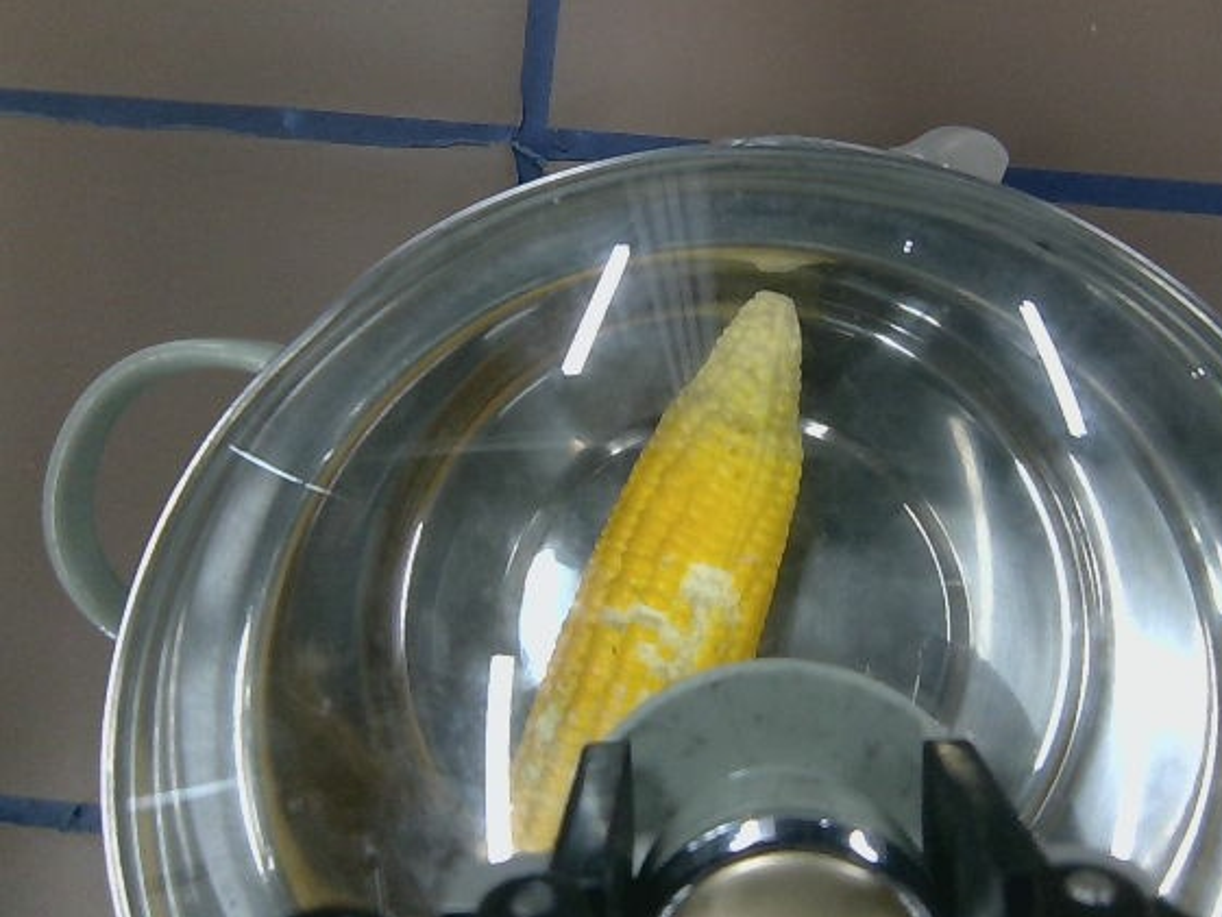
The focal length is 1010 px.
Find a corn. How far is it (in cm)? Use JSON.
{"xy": [676, 563], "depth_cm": 23.8}
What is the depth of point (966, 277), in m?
0.213
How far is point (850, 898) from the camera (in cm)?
12.9
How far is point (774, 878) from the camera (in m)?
0.130
